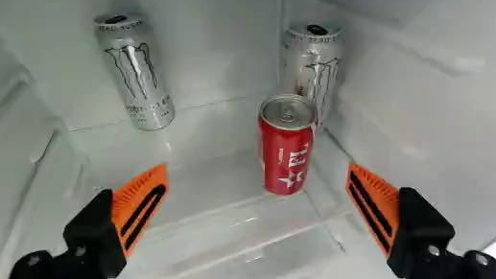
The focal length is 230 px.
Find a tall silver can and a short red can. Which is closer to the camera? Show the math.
Tall silver can: at (315, 70), depth ≈ 23.4 cm
Short red can: at (286, 147), depth ≈ 20.6 cm
Depths: 20.6 < 23.4
Answer: short red can
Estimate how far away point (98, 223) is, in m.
0.113
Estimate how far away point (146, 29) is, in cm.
27.2
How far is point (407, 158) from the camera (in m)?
0.218
